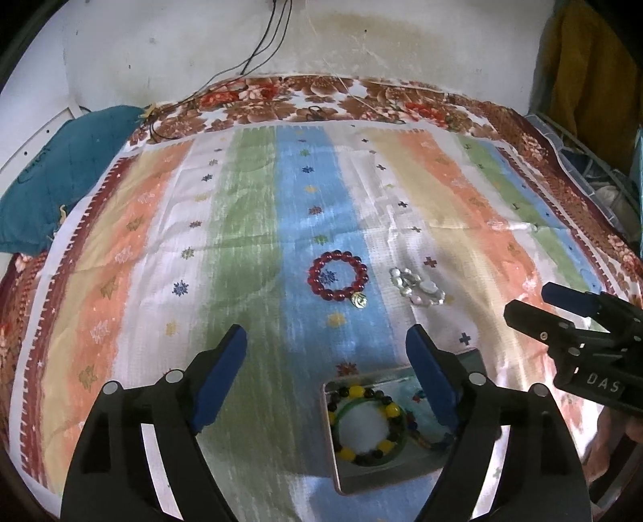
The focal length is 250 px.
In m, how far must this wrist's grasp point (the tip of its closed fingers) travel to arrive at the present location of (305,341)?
0.126

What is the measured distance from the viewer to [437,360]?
0.284 feet

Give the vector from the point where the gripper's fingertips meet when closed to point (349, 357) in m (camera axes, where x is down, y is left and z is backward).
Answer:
(0.059, -0.025, -0.107)

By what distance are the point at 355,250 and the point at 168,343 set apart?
256mm

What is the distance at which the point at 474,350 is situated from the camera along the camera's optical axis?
175 mm

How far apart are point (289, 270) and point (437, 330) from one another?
0.622ft

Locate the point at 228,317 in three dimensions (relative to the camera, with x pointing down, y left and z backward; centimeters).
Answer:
(5.7, 10.8, -25.5)

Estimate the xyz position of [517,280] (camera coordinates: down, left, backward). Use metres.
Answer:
(0.024, -0.304, -0.303)

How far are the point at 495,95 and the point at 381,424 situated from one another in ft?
4.207

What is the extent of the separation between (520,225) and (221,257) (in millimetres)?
552

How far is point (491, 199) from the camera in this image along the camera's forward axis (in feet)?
1.417

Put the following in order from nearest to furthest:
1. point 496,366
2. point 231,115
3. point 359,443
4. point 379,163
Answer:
1. point 359,443
2. point 496,366
3. point 379,163
4. point 231,115

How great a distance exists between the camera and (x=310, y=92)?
66.4cm

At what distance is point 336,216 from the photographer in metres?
0.356

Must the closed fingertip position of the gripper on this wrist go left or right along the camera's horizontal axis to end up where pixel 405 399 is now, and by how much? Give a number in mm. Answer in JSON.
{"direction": "right", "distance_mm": 77}

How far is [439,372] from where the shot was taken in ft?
0.263

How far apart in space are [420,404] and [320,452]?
0.105 metres

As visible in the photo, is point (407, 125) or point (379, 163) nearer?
point (379, 163)

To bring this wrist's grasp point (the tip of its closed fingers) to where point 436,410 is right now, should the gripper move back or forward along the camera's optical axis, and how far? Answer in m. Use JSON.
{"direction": "back", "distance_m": 0.056}

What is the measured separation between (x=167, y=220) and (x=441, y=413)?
16.55 inches

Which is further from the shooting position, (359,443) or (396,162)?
(396,162)

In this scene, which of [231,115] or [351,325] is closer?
[351,325]

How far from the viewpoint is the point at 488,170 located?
51.9 centimetres

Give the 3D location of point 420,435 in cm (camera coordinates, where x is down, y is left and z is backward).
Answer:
(16.5, -9.1, -18.3)

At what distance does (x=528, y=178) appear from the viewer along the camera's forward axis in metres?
0.554

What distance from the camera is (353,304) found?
0.901 ft

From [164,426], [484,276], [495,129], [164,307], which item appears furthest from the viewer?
[495,129]
